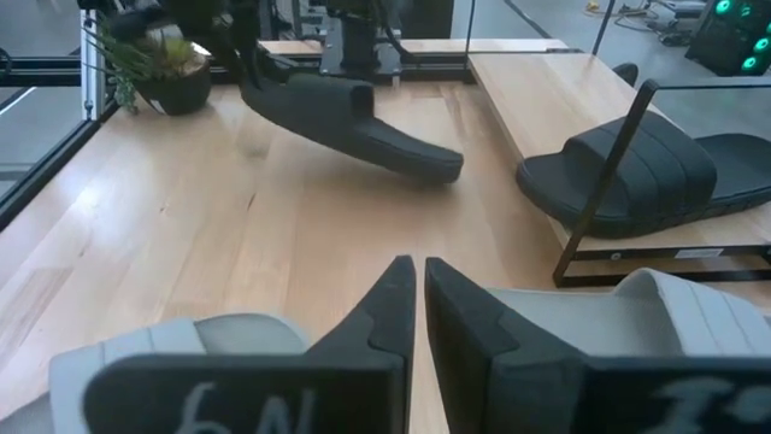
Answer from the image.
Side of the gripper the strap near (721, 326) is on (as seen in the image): right
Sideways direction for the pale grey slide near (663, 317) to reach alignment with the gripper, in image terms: left.
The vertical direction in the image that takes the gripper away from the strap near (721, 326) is up.
